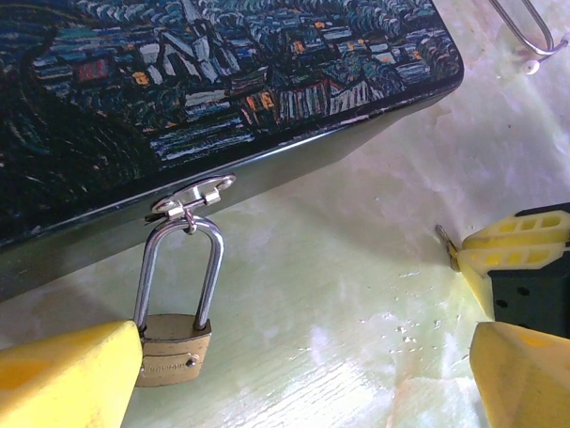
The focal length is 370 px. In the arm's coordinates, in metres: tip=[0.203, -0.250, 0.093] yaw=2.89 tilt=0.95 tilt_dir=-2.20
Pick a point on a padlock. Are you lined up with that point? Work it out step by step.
Padlock: pixel (171, 348)
Going straight down, the gripper lands at: (221, 323)
Gap right in the picture ≈ -0.023 m
Gap up in the picture ≈ -0.010 m
Picture right, in the arm's axes = (cos(yaw), sin(yaw)) = (cos(2.89), sin(2.89)) = (-0.969, 0.249)
Picture up, in the arm's axes = (-sin(yaw), cos(yaw)) = (-0.249, -0.969)
Move = gap right × picture right + gap up × picture up = -0.023 × (-0.969, 0.249) + (-0.010) × (-0.249, -0.969) = (0.025, 0.004) m
Target = tip + move = (0.203, -0.250) + (0.025, 0.004) = (0.228, -0.246) m
Distance to move = √(0.025² + 0.004²) = 0.025 m
Lined up (within 0.02 m)? 0.025 ≥ 0.02, so no
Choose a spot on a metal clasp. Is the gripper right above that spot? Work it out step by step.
Metal clasp: pixel (194, 196)
Going straight down, the gripper lands at: (221, 323)
Gap right in the picture ≈ -0.030 m
Gap up in the picture ≈ 0.029 m
Picture right, in the arm's axes = (cos(yaw), sin(yaw)) = (cos(2.89), sin(2.89)) = (-0.969, 0.249)
Picture up, in the arm's axes = (-sin(yaw), cos(yaw)) = (-0.249, -0.969)
Move = gap right × picture right + gap up × picture up = -0.030 × (-0.969, 0.249) + 0.029 × (-0.249, -0.969) = (0.022, -0.036) m
Target = tip + move = (0.203, -0.250) + (0.022, -0.036) = (0.225, -0.286) m
Distance to move = √(0.022² + (-0.036)²) = 0.042 m
Lined up (within 0.02 m)? 0.042 ≥ 0.02, so no
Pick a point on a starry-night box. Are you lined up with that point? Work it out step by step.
Starry-night box: pixel (217, 81)
Going straight down, the gripper lands at: (221, 323)
Gap right in the picture ≈ -0.029 m
Gap up in the picture ≈ 0.058 m
Picture right, in the arm's axes = (cos(yaw), sin(yaw)) = (cos(2.89), sin(2.89)) = (-0.969, 0.249)
Picture up, in the arm's axes = (-sin(yaw), cos(yaw)) = (-0.249, -0.969)
Move = gap right × picture right + gap up × picture up = -0.029 × (-0.969, 0.249) + 0.058 × (-0.249, -0.969) = (0.014, -0.063) m
Target = tip + move = (0.203, -0.250) + (0.014, -0.063) = (0.217, -0.313) m
Distance to move = √(0.014² + (-0.063)²) = 0.065 m
Lined up (within 0.02 m)? 0.065 ≥ 0.02, so no
